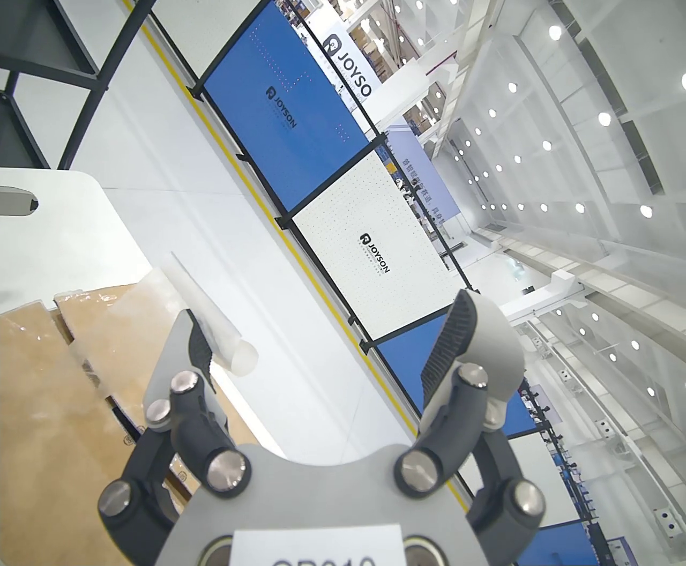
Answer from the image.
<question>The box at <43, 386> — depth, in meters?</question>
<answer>0.220</answer>
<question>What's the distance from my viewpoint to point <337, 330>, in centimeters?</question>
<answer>231.7</answer>
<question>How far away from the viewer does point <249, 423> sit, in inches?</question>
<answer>22.0</answer>
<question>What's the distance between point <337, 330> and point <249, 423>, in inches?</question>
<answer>69.8</answer>
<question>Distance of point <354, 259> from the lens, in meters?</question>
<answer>2.434</answer>
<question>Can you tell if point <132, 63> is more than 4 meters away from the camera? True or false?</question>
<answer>false</answer>
